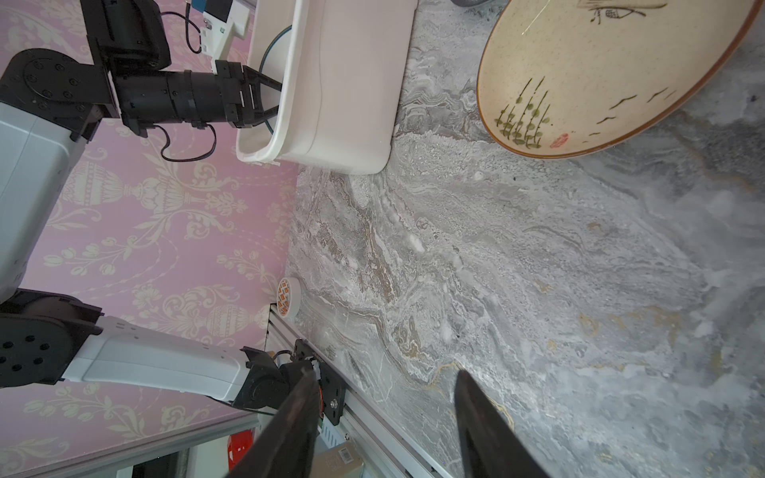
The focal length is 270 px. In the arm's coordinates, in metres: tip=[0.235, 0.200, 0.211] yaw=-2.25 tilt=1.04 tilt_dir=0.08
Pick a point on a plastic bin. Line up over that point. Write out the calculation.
Plastic bin: at (344, 63)
Going straight down, the gripper lands at: (569, 336)
Gap right in the image ≈ -0.177 m
Gap up in the image ≈ 0.299 m
Image right, in the arm's axes = (cos(yaw), sin(yaw)) = (cos(-2.25), sin(-2.25)) = (-0.628, -0.778)
Image up, in the arm's axes = (-sin(yaw), cos(yaw)) = (0.778, -0.628)
Move = gap right * image right + gap up * image up = -0.177 * (-0.628, -0.778) + 0.299 * (0.778, -0.628) = (0.344, -0.050) m
Target = tip + move = (0.235, 0.200) + (0.344, -0.050) = (0.579, 0.150) m
Length of the move = sqrt(0.344^2 + (-0.050)^2) = 0.348 m
Lined up already (within 0.02 m)? 0.348 >= 0.02, so no
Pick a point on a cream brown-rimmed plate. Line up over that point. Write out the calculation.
Cream brown-rimmed plate: at (588, 68)
Going straight down, the gripper lands at: (569, 336)
Gap right in the image ≈ 0.042 m
Gap up in the image ≈ 0.209 m
Image right, in the arm's axes = (cos(yaw), sin(yaw)) = (cos(-2.25), sin(-2.25)) = (-0.628, -0.778)
Image up, in the arm's axes = (-sin(yaw), cos(yaw)) = (0.778, -0.628)
Move = gap right * image right + gap up * image up = 0.042 * (-0.628, -0.778) + 0.209 * (0.778, -0.628) = (0.136, -0.164) m
Target = tip + move = (0.235, 0.200) + (0.136, -0.164) = (0.371, 0.036) m
Length of the move = sqrt(0.136^2 + (-0.164)^2) = 0.213 m
Lined up already (within 0.02 m)? 0.213 >= 0.02, so no
